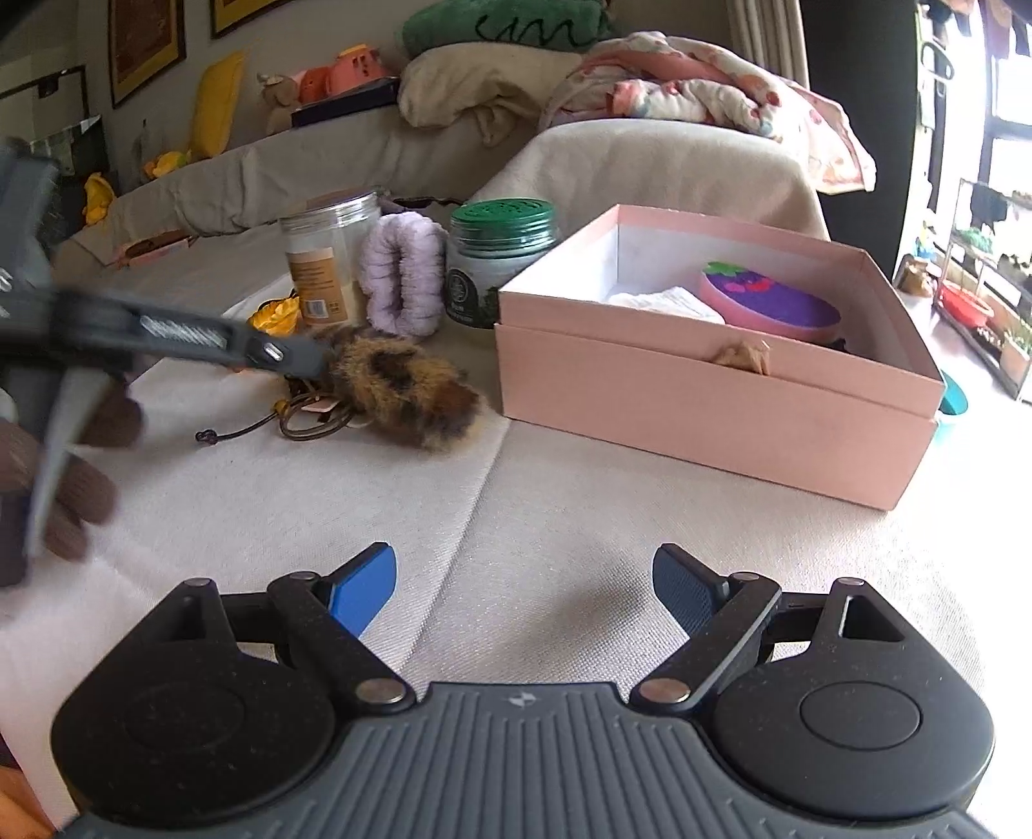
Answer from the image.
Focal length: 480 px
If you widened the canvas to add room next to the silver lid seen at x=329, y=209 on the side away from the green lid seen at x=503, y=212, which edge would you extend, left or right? left
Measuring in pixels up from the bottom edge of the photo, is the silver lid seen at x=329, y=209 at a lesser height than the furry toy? no
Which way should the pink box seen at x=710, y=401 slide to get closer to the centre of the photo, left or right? left
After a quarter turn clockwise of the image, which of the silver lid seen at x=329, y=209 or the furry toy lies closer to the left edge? the furry toy
